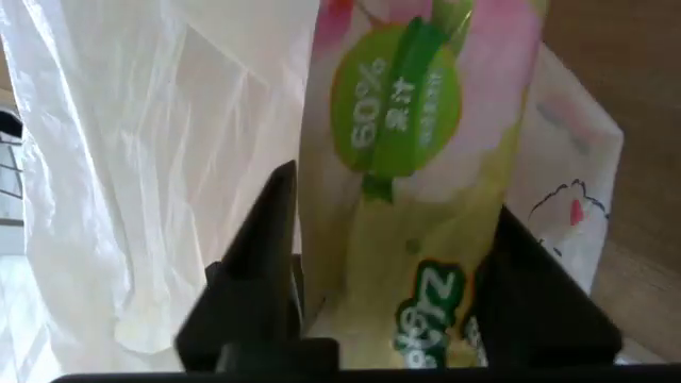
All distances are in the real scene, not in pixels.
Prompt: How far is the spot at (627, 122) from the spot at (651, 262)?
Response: Close to 0.078 m.

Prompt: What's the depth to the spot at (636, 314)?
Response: It's 0.177 m away.

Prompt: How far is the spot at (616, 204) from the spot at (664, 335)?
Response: Looks like 0.067 m.

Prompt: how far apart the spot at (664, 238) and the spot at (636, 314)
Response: About 0.041 m, straight-line.

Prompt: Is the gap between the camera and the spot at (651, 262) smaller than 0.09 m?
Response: No.

